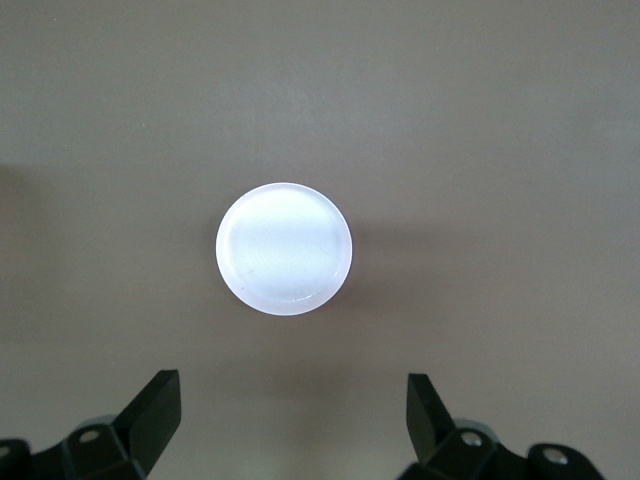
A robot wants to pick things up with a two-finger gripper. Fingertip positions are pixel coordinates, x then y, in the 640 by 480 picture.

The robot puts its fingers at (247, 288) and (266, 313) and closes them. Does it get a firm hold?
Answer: No

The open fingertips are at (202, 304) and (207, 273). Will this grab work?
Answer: No

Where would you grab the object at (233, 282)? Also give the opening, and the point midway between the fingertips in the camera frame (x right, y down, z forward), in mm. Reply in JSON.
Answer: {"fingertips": [[298, 290], [310, 316]], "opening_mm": 43, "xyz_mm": [-26, 90, 559]}

